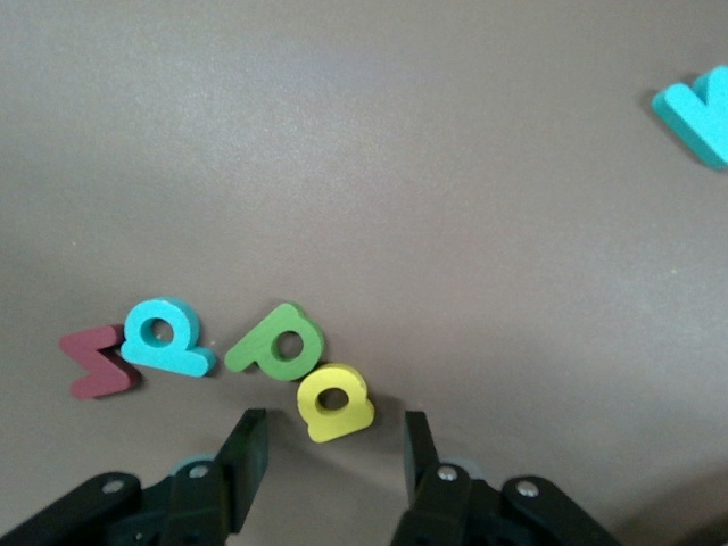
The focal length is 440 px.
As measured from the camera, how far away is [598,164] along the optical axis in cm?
15.7

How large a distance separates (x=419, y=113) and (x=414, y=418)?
10.7cm

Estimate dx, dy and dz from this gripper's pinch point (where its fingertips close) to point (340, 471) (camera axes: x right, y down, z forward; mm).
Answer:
(1, 14, 0)

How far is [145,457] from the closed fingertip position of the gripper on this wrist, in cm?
7.4

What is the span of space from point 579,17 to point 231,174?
0.137 m

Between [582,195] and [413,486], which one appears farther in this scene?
[582,195]

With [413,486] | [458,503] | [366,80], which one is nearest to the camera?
[458,503]

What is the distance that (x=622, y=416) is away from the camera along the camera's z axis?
16.2 cm

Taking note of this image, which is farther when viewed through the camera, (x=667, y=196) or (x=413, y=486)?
(x=667, y=196)

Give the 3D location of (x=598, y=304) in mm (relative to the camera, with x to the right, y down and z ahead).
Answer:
(85, 11, 160)

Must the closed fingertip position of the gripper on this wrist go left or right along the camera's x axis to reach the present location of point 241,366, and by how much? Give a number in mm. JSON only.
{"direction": "left", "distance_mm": 34}

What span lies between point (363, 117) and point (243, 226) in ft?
0.192

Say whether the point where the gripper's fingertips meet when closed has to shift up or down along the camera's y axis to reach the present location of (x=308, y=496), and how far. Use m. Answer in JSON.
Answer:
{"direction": "down", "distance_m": 0.024}

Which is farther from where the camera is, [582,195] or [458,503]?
[582,195]

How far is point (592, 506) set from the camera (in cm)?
16.4

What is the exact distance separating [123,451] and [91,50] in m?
0.148

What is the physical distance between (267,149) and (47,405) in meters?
0.127

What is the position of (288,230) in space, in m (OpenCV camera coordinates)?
(-0.029, -0.016, 0.160)

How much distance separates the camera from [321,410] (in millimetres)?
159

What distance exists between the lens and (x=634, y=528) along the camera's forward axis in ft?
0.537

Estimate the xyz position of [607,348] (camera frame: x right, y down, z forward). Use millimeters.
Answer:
(89, 27, 161)

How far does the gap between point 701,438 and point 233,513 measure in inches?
6.54

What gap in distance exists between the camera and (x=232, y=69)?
0.158 m

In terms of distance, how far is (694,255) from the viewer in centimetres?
15.9

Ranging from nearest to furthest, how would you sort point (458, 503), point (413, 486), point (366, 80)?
1. point (458, 503)
2. point (413, 486)
3. point (366, 80)

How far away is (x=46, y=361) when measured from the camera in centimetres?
16.4

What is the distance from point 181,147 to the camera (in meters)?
0.159
